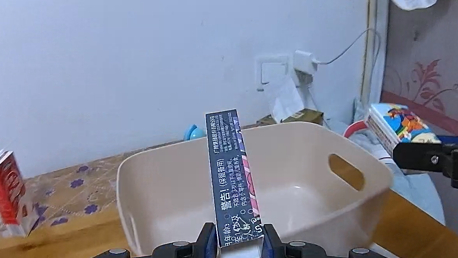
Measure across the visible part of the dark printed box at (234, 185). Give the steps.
Physical span ≈ 2.2 cm
Opposite edges: (212, 188), (252, 184)
Apparent span = √((252 - 212)² + (188 - 184)²) = 40 px
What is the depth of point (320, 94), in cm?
81.5
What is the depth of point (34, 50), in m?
0.44
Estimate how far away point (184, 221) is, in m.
0.42
